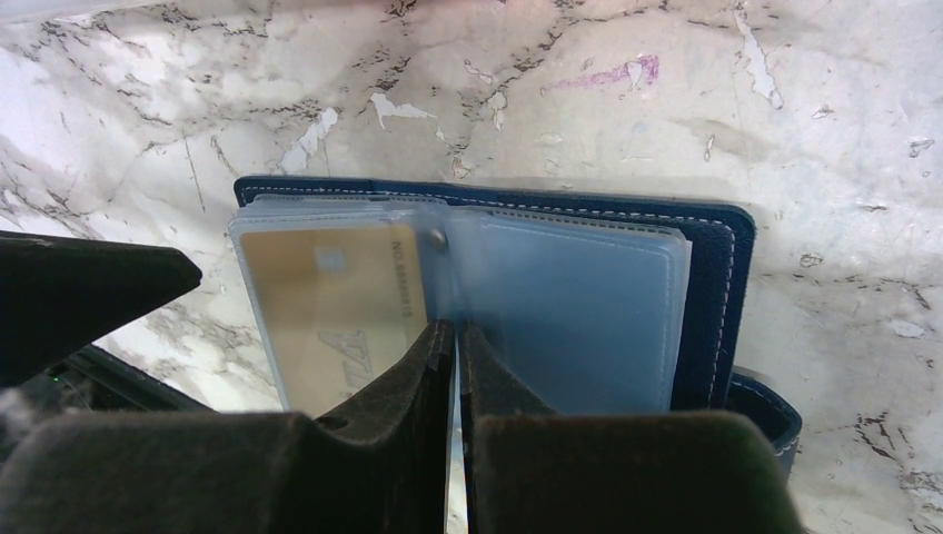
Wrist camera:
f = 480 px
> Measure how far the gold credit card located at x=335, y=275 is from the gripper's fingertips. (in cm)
roughly 4.1 centimeters
